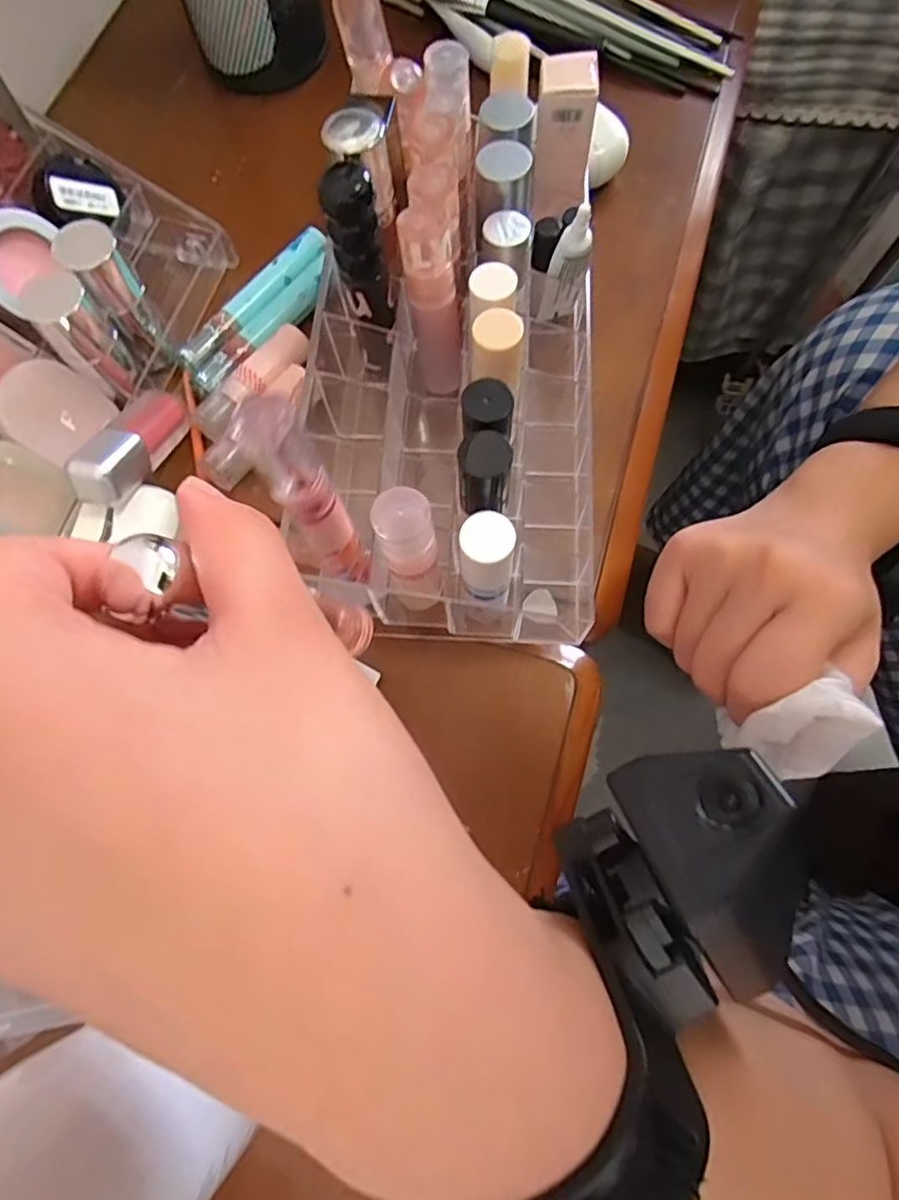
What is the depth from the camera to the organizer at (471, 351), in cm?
25.6
